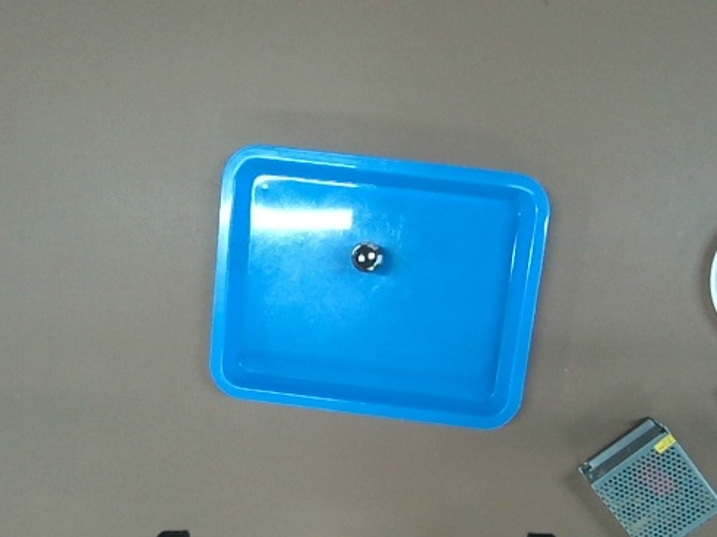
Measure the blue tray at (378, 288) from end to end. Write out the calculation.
Physical size ≈ 33.4 cm
Endpoints: (216, 268), (535, 305)
Size in the image = √((535 - 216)² + (305 - 268)²) = 321 px
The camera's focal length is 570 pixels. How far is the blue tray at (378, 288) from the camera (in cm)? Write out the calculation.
Depth = focal length · physical size / size in the image = 570 · 33.4 / 321 = 59.3 cm
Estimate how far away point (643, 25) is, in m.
0.57
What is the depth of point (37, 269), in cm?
62.4
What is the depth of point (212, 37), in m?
0.58
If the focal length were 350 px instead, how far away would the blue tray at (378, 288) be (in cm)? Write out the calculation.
Depth = focal length · physical size / size in the image = 350 · 33.4 / 321 = 36.4 cm
